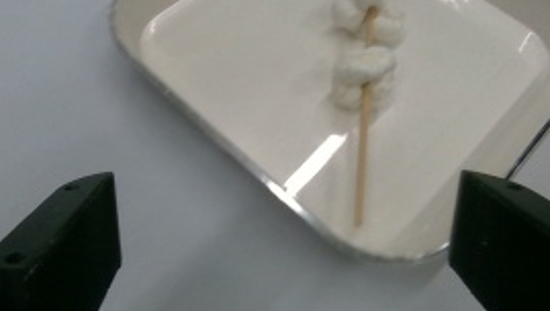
Comparing how far the spot at pixel (295, 3) and the skewer at (360, 144) are from the camera, the nearer is the skewer at (360, 144).
From the lens, the spot at pixel (90, 86) is about 0.17 meters away.
The spot at pixel (52, 219) has a depth from the camera of 0.07 meters.
Seen from the camera, of the spot at pixel (23, 19) and the spot at pixel (64, 181) the further one is the spot at pixel (23, 19).
The distance from the camera to the spot at pixel (90, 134) comes out to 0.16 meters.
